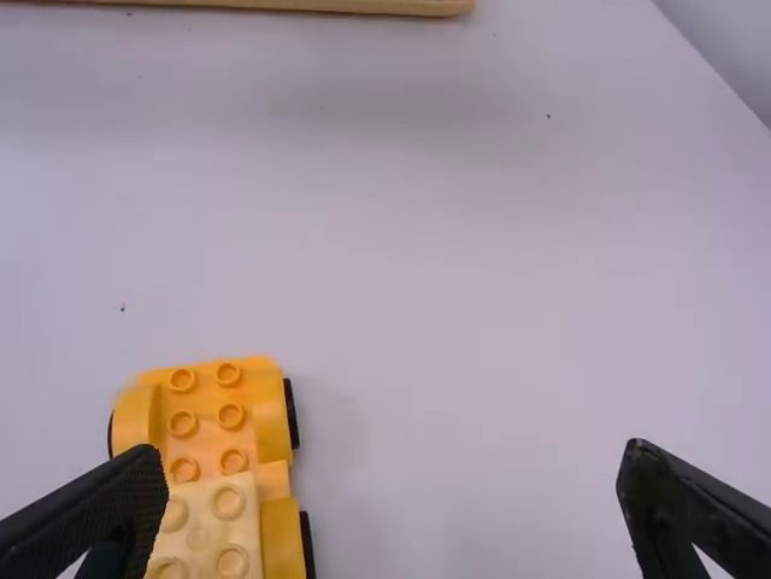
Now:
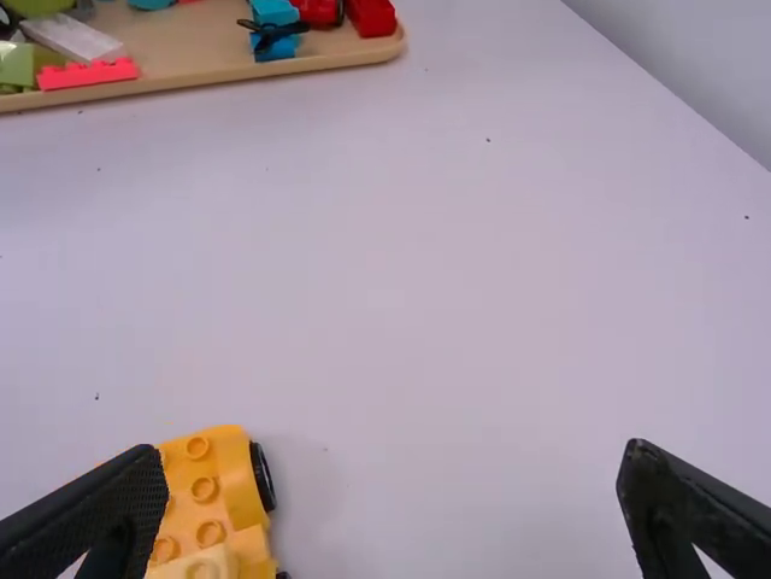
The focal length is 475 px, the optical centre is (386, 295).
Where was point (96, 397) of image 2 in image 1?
[122, 306]
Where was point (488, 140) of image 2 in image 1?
[548, 116]
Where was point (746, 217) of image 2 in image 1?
out of view
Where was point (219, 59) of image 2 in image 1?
out of view
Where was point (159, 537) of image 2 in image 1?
[178, 458]
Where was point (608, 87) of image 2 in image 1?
[679, 83]
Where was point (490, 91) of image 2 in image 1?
[558, 66]
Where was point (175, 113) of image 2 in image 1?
[230, 34]
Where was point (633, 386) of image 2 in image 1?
[669, 386]
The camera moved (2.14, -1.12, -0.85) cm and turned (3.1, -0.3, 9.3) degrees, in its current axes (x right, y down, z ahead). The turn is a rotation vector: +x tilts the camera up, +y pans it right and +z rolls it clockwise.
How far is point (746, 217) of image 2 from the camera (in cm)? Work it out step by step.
In image 1: out of view, so can't triangulate
Depth by eye ~ 30.2 cm
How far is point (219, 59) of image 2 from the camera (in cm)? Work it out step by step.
In image 1: out of view, so can't triangulate
Depth by eye ~ 39.0 cm
